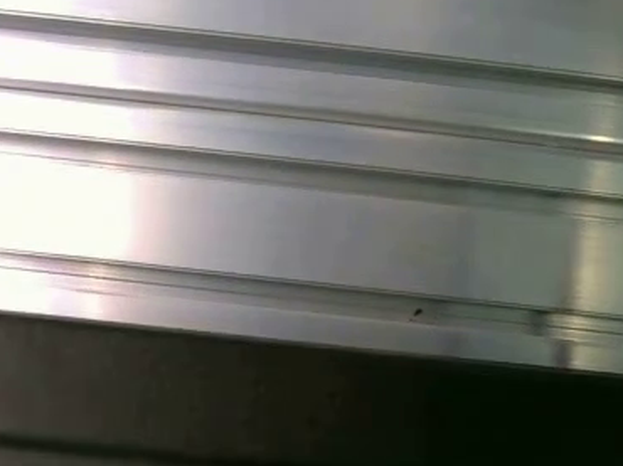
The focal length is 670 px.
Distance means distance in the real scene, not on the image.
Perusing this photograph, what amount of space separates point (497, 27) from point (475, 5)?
0.036ft

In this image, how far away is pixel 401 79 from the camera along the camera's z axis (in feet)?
0.79

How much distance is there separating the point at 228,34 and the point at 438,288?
4.53 inches

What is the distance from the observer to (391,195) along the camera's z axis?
23.7cm

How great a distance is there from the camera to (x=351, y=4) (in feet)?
0.79

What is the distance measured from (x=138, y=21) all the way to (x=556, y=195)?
15.9 centimetres

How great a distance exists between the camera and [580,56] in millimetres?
237

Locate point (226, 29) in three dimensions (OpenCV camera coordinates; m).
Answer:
(-0.029, -0.070, 0.242)

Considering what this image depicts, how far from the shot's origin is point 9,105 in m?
0.24

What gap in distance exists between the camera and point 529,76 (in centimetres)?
23.9

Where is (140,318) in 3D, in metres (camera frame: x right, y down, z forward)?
(-0.059, 0.030, 0.233)

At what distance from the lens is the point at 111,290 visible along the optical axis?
0.24 m

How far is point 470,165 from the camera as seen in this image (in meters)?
0.24
